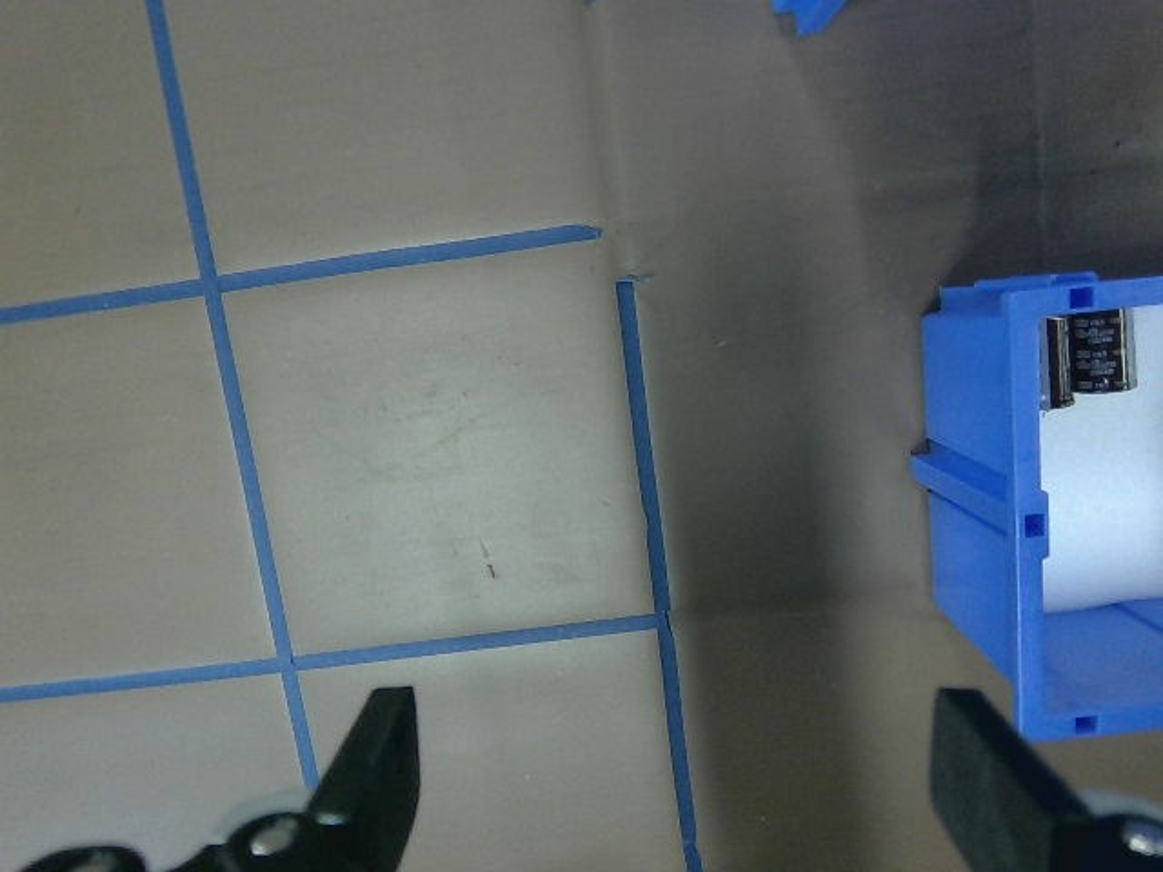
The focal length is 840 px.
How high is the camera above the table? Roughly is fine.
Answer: It's 19 inches up.
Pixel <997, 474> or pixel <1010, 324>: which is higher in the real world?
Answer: It's pixel <1010, 324>.
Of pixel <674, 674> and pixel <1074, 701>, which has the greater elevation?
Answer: It's pixel <1074, 701>.
